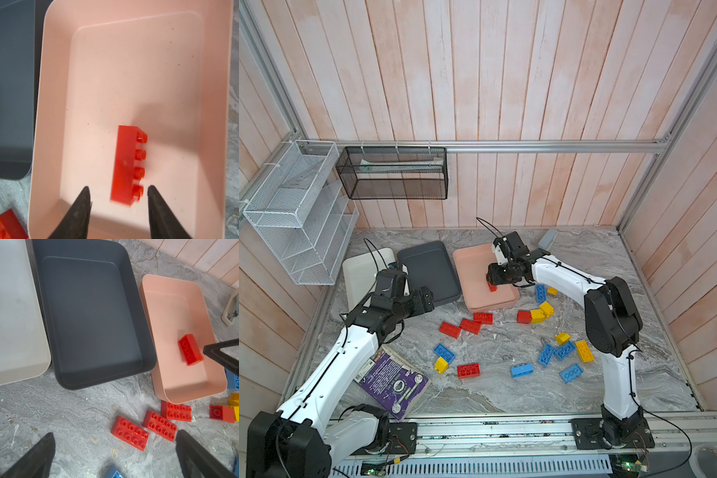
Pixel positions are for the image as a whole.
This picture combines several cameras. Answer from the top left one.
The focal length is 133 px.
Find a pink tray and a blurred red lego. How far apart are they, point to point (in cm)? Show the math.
Pink tray: pixel (123, 72), depth ~ 16.7 cm
Blurred red lego: pixel (126, 165), depth ~ 11.9 cm
Gap in the image plane ~ 9.2 cm
Depth gap = 16.7 - 11.9 = 4.8 cm
Total distance = sqrt(gap in the image plane**2 + depth gap**2) = sqrt(9.2**2 + 4.8**2) = 10.4 cm
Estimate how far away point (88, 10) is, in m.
0.161
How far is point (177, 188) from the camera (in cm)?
14.3
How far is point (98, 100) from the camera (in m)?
0.174
